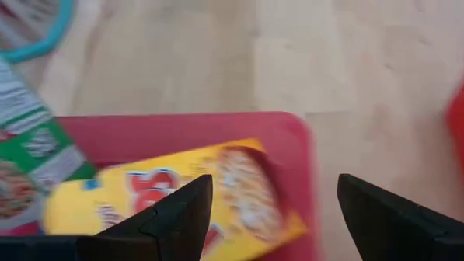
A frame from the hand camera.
- In a straight line, how far is the yellow box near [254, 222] from the fingertips in centimeters? Use a full sentence.
- Measured at the fingertips, my distance to the yellow box is 4.1 centimetres.
